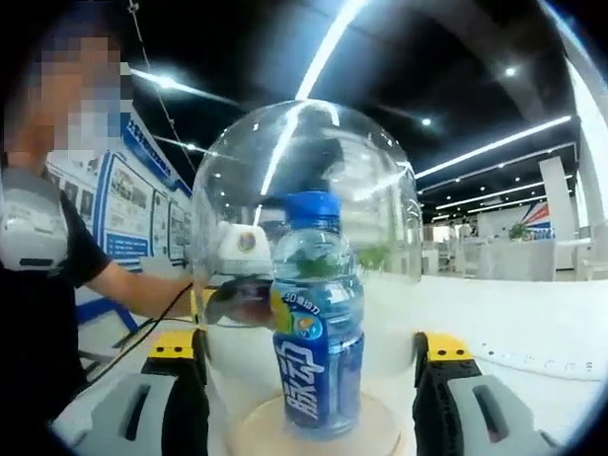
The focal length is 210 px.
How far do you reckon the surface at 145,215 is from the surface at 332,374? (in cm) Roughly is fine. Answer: 311 cm
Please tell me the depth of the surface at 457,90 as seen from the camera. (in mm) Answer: 1707 mm
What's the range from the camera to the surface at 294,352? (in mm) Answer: 117 mm
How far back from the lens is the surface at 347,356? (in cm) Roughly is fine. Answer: 12 cm
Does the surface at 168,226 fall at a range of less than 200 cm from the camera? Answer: no
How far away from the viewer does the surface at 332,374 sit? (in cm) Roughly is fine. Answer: 11 cm
